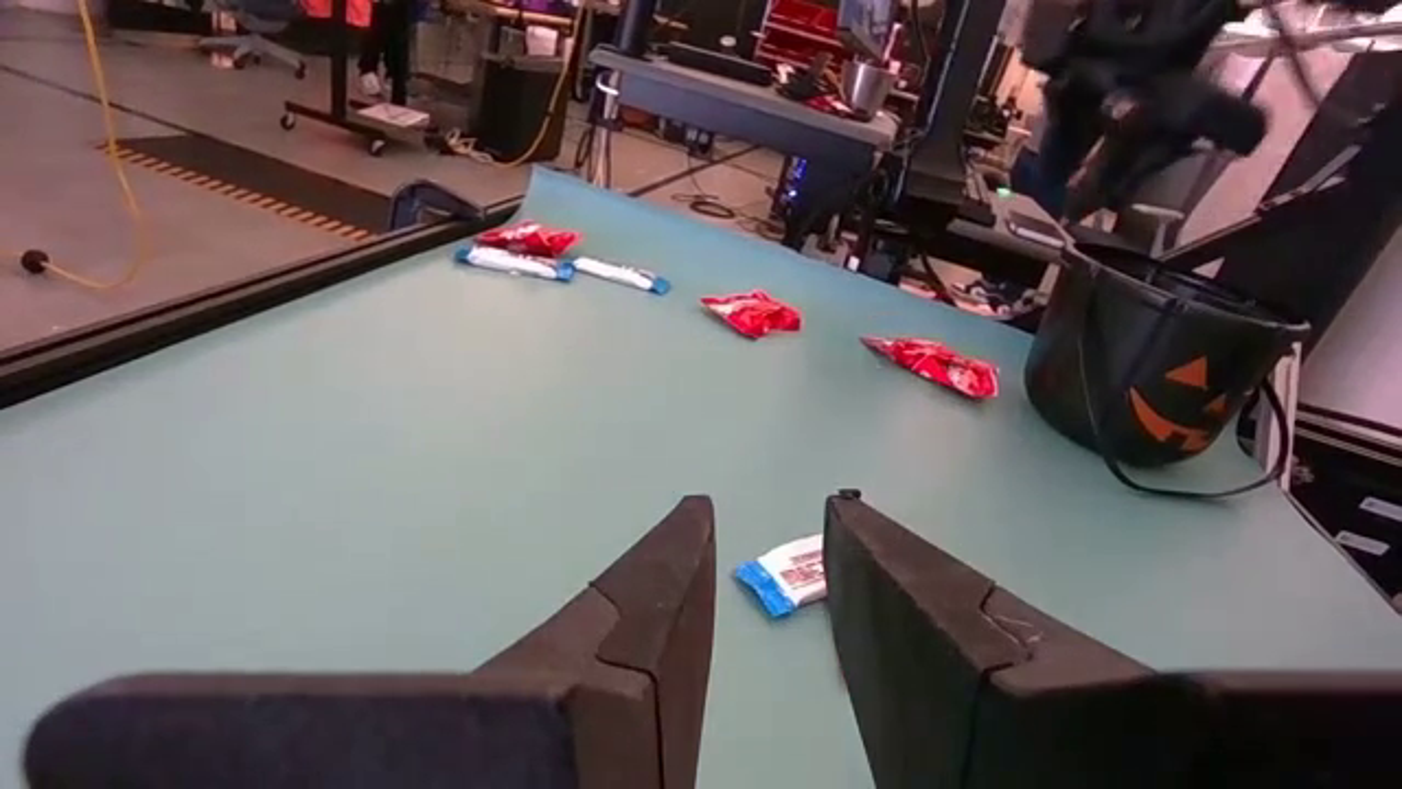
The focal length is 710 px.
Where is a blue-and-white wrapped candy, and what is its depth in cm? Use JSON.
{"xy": [785, 577], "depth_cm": 32.4}
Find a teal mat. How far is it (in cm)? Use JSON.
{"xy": [329, 439], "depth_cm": 34.7}
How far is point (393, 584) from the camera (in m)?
0.280
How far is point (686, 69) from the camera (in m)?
1.260
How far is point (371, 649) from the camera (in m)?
0.252
